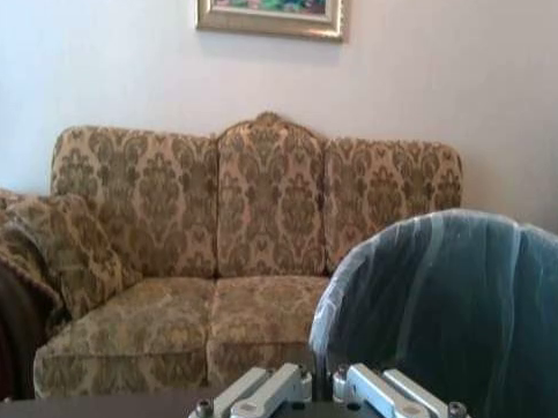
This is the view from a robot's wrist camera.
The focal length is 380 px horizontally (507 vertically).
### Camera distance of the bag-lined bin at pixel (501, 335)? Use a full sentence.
The range from the camera to the bag-lined bin at pixel (501, 335) is 27.7 centimetres.

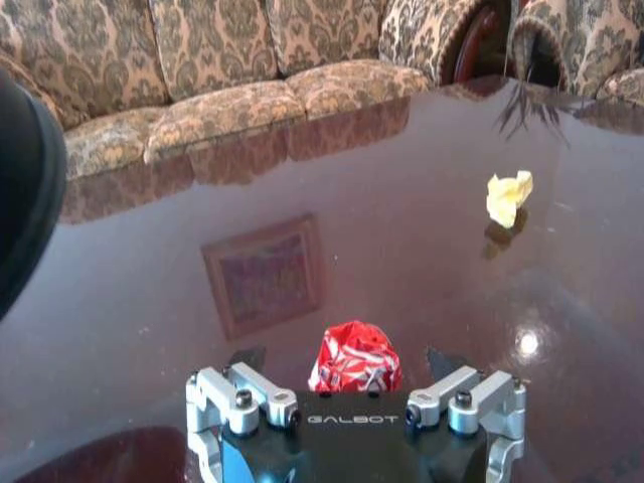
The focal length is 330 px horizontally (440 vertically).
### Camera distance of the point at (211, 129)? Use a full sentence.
The range from the camera to the point at (211, 129) is 111.0 centimetres.

